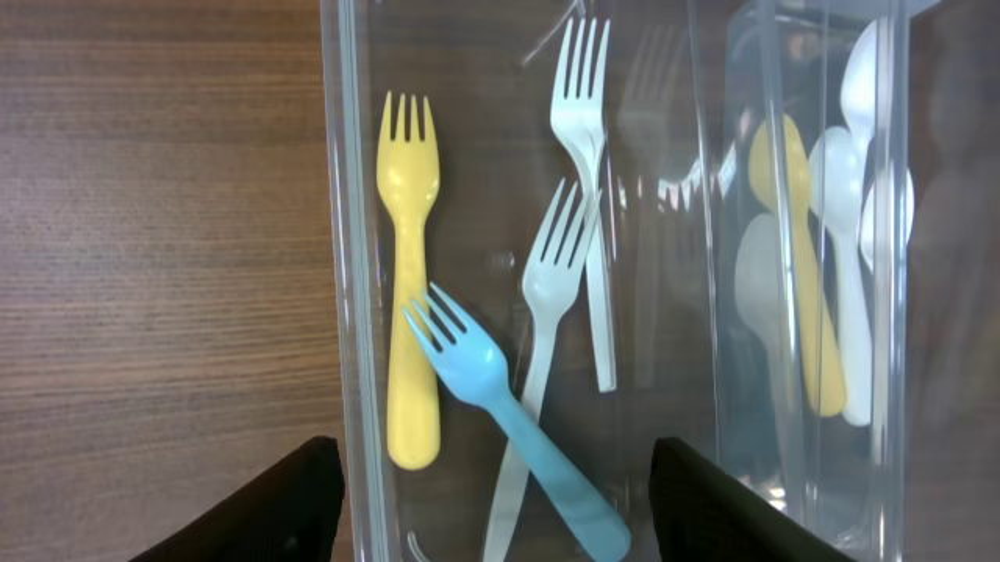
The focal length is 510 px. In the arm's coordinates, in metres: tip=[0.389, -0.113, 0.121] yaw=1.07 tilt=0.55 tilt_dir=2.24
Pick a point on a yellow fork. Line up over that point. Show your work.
Yellow fork: at (410, 313)
Going straight down, the gripper lands at: (428, 375)
Error right in the image ≈ -0.009 m
Error up in the image ≈ 0.027 m
Image right, in the arm's axes = (cos(yaw), sin(yaw)) = (cos(1.07), sin(1.07)) = (0.480, 0.877)
Image up, in the arm's axes = (-sin(yaw), cos(yaw)) = (-0.877, 0.480)
Move = error right * image right + error up * image up = -0.009 * (0.480, 0.877) + 0.027 * (-0.877, 0.480) = (-0.028, 0.005) m
Goal = tip + move = (0.389, -0.113) + (-0.028, 0.005) = (0.361, -0.108) m
Distance to move = sqrt((-0.028)^2 + 0.005^2) = 0.028 m
Lined up to begin with (within 0.02 m)? 0.028 >= 0.02, so no
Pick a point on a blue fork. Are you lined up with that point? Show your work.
Blue fork: at (508, 422)
Going straight down, the gripper lands at: (428, 375)
Error right in the image ≈ 0.034 m
Error up in the image ≈ -0.020 m
Image right, in the arm's axes = (cos(yaw), sin(yaw)) = (cos(1.07), sin(1.07)) = (0.480, 0.877)
Image up, in the arm's axes = (-sin(yaw), cos(yaw)) = (-0.877, 0.480)
Move = error right * image right + error up * image up = 0.034 * (0.480, 0.877) + (-0.020) * (-0.877, 0.480) = (0.034, 0.020) m
Goal = tip + move = (0.389, -0.113) + (0.034, 0.020) = (0.423, -0.093) m
Distance to move = sqrt(0.034^2 + 0.020^2) = 0.039 m
Lined up (within 0.02 m)? 0.039 >= 0.02, so no
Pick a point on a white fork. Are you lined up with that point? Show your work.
White fork: at (538, 327)
Going straight down, the gripper lands at: (428, 375)
Error right in the image ≈ 0.051 m
Error up in the image ≈ 0.020 m
Image right, in the arm's axes = (cos(yaw), sin(yaw)) = (cos(1.07), sin(1.07)) = (0.480, 0.877)
Image up, in the arm's axes = (-sin(yaw), cos(yaw)) = (-0.877, 0.480)
Move = error right * image right + error up * image up = 0.051 * (0.480, 0.877) + 0.020 * (-0.877, 0.480) = (0.007, 0.054) m
Goal = tip + move = (0.389, -0.113) + (0.007, 0.054) = (0.396, -0.059) m
Distance to move = sqrt(0.007^2 + 0.054^2) = 0.054 m
Lined up (within 0.02 m)? 0.054 >= 0.02, so no
